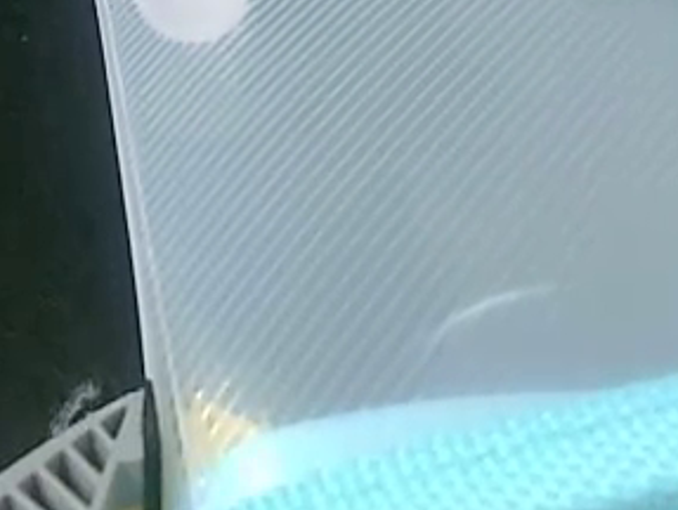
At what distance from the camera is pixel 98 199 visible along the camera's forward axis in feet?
0.824

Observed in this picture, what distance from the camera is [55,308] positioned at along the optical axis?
250 mm

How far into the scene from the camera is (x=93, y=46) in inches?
9.90

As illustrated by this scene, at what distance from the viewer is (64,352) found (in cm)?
25.0

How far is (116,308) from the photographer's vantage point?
0.824ft
